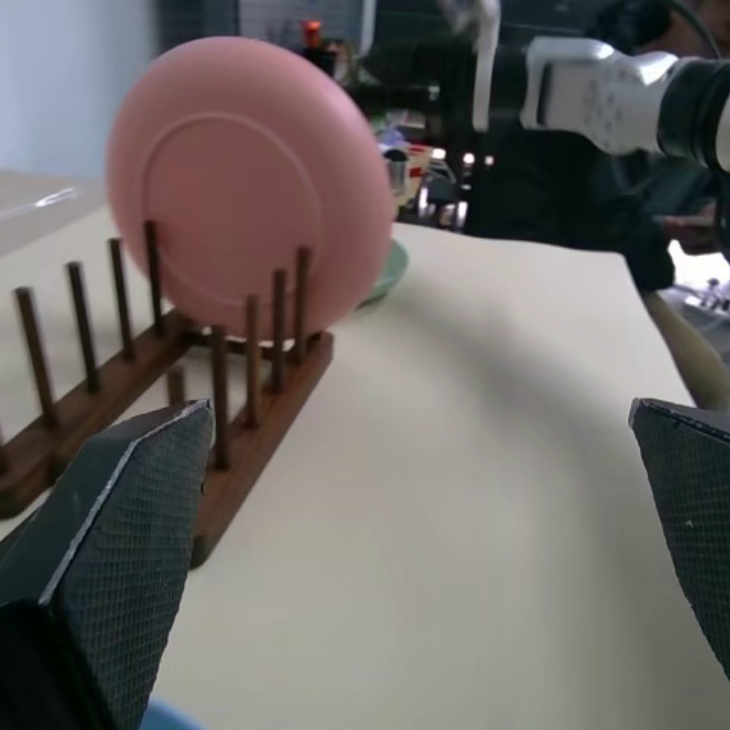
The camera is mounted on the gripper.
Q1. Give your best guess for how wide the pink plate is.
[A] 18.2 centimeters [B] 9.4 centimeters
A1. [A] 18.2 centimeters

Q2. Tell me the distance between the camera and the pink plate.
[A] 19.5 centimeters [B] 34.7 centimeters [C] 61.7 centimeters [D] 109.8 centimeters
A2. [B] 34.7 centimeters

